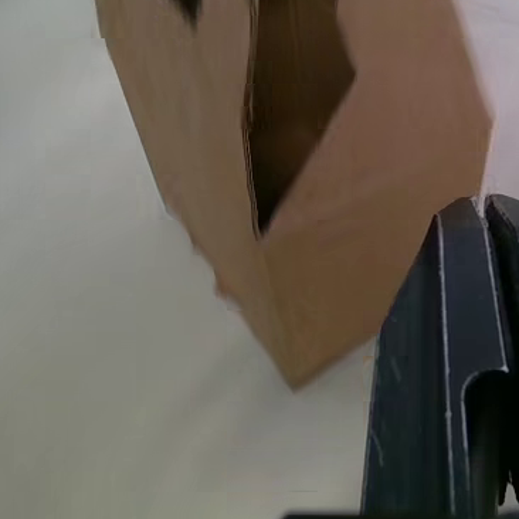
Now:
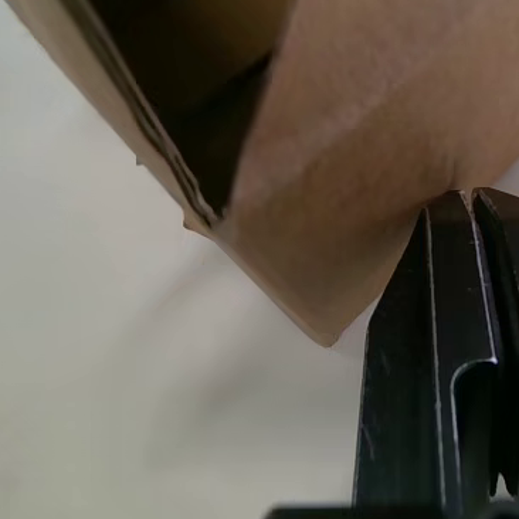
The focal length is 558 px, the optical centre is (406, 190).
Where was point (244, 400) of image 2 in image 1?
[191, 420]
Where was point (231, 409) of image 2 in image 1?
[182, 427]
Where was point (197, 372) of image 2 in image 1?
[155, 409]
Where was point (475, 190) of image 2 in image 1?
on the gripper
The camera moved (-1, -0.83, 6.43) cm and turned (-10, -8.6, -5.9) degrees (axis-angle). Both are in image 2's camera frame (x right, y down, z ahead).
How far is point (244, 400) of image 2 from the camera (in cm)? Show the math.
Match in image 1: (191, 420)
Lens distortion: small
With the camera's turn undone = (191, 420) rotated by (10, 8.6, 5.9) degrees = (275, 289)
Disparity in y = 289 − 400 = -111 px
Pixels from centre = 289 − 190 = 99 px
Depth = (focal length × move down − pixels from centre × move ahead) ÷ disparity = (558 × (-0.83) − 99 × 6.43) ÷ (-111) = (-463.14 − 636.57) ÷ (-111) = -1099.71 ÷ (-111) = 9.9 cm
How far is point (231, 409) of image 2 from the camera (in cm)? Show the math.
Match in image 1: (182, 427)
Lens distortion: small
With the camera's turn undone = (182, 427) rotated by (10, 8.6, 5.9) degrees = (267, 293)
Disparity in y = 293 − 409 = -116 px
Pixels from centre = 293 − 190 = 103 px
Depth = (focal length × move down − pixels from centre × move ahead) ÷ disparity = (558 × (-0.83) − 103 × 6.43) ÷ (-116) = (-463.14 − 662.29) ÷ (-116) = -1125.43 ÷ (-116) = 9.7 cm
